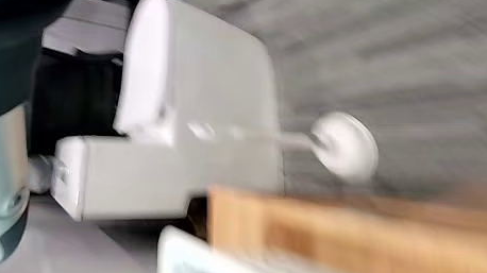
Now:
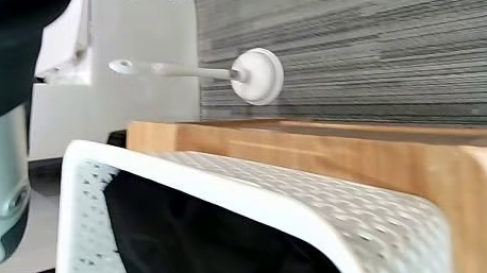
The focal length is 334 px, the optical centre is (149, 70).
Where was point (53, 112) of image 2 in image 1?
[138, 170]
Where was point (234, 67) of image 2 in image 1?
[316, 133]
